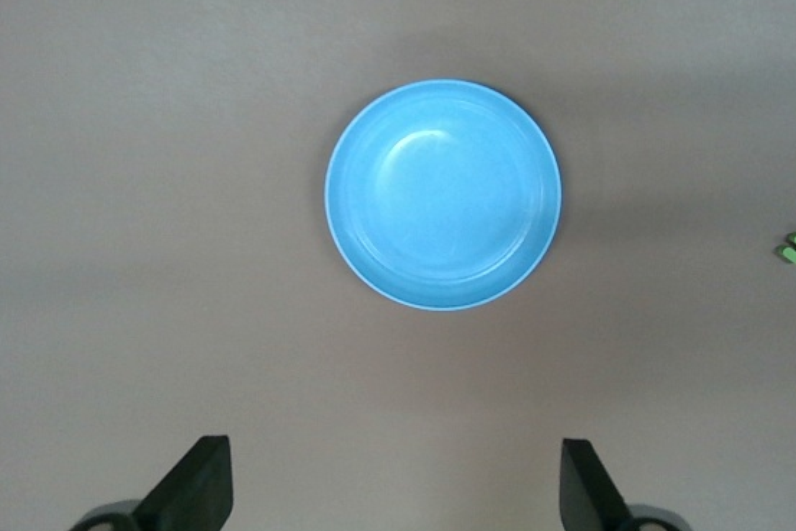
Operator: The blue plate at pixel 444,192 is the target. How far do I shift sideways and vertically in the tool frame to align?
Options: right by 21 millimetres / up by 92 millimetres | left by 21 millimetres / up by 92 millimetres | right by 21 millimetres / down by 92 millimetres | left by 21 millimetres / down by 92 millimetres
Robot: right by 21 millimetres / up by 92 millimetres
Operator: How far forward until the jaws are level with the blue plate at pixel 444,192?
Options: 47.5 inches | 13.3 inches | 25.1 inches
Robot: 13.3 inches
